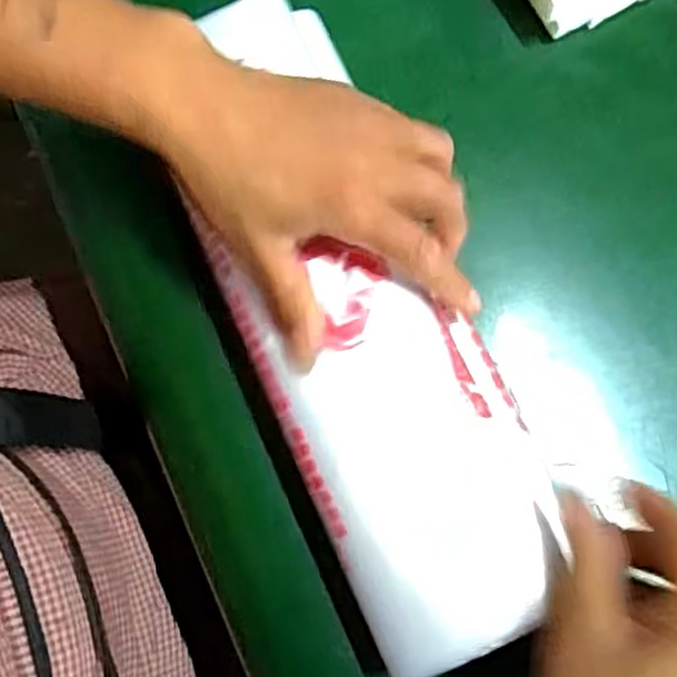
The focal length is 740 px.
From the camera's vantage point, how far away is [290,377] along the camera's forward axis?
12.16 inches

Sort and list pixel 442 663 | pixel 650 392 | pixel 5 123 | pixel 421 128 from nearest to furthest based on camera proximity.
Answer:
pixel 442 663
pixel 421 128
pixel 650 392
pixel 5 123

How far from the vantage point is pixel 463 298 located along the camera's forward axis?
31.9cm

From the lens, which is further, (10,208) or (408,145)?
(10,208)

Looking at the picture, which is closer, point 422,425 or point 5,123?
point 422,425

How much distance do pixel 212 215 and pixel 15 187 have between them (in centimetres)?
95.9

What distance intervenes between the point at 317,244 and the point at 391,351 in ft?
0.187

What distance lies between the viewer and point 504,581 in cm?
29.0

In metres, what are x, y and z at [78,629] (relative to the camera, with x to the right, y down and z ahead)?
(-0.126, 0.141, 0.360)

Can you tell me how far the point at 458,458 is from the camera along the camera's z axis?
30.5 centimetres

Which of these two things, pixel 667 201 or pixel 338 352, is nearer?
pixel 338 352

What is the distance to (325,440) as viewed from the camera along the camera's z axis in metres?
0.307

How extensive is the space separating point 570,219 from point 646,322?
0.210 ft

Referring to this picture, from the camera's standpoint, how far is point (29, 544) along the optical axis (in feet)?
1.171

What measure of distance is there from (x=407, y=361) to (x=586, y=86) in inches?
7.52

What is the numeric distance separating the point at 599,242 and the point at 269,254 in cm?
18.0

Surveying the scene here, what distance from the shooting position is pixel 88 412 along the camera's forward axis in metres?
0.457

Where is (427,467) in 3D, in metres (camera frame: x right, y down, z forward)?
(0.036, 0.052, 0.305)

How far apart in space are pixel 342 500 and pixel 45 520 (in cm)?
16.5

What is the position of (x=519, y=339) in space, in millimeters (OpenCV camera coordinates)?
(88, 1, 363)

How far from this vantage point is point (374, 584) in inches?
11.72

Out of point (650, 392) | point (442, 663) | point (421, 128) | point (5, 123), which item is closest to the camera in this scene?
point (442, 663)

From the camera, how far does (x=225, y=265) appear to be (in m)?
0.325
